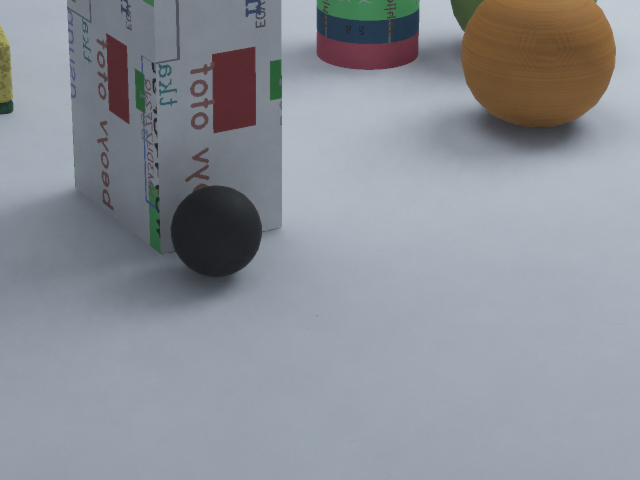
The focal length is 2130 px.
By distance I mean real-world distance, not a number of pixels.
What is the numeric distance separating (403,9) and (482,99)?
114mm

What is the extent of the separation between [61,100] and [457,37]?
245mm

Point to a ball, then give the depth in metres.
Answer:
(216, 231), 0.909 metres

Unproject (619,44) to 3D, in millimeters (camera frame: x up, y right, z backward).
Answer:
(113, 173, -1233)

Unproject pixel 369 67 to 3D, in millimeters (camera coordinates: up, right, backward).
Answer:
(96, 28, -1189)

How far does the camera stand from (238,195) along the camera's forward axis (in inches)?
36.25

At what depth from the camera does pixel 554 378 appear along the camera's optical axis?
2.773 feet

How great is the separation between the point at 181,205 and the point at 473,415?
0.179 m

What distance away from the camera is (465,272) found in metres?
0.938

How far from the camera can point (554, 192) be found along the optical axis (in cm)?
102.4

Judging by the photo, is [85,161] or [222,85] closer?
[222,85]

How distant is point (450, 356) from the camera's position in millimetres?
863

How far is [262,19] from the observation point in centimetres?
93.7

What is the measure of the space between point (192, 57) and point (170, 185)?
0.059 m

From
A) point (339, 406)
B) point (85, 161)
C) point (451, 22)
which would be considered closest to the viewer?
point (339, 406)

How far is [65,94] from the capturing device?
1150 mm

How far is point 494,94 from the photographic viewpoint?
1.079 metres

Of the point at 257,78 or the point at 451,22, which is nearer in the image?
the point at 257,78
